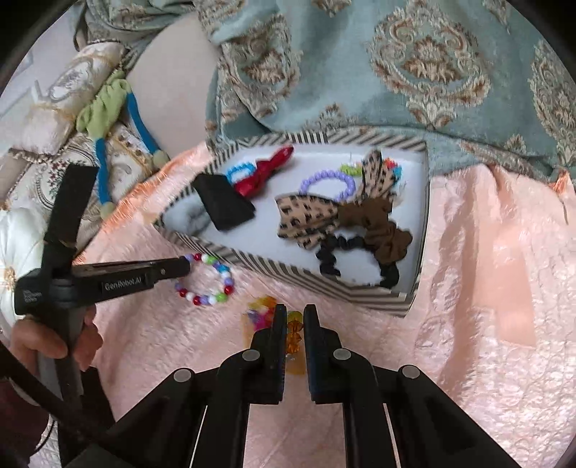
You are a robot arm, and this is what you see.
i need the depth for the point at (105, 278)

approximately 106 millimetres

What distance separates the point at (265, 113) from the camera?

approximately 372 millimetres

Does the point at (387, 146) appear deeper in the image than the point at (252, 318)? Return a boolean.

true

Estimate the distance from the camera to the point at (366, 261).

approximately 180 millimetres

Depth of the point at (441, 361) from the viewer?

approximately 110 millimetres

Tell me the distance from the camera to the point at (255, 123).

approximately 401 millimetres

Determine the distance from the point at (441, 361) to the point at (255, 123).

approximately 484 millimetres

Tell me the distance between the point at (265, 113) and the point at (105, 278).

approximately 404 millimetres

